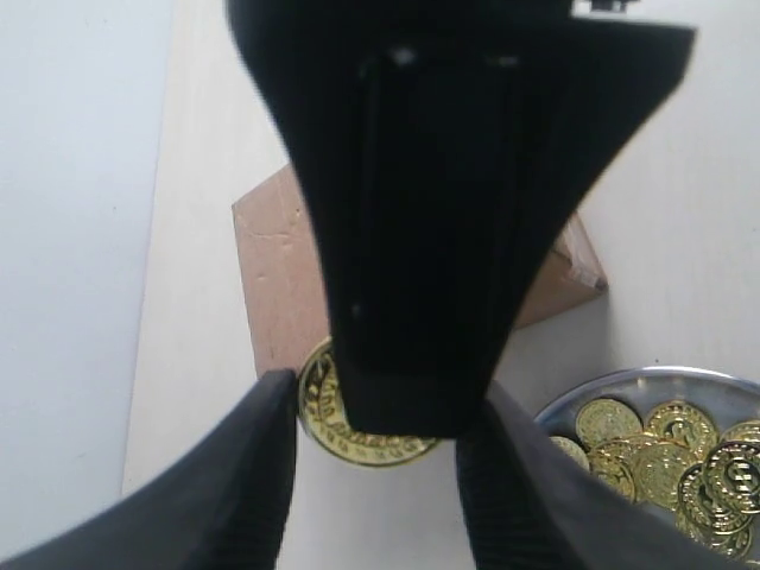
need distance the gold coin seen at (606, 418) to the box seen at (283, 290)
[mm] 201 millimetres
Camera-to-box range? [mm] 362 millimetres
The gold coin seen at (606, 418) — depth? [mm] 326 millimetres
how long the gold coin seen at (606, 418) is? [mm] 32 millimetres
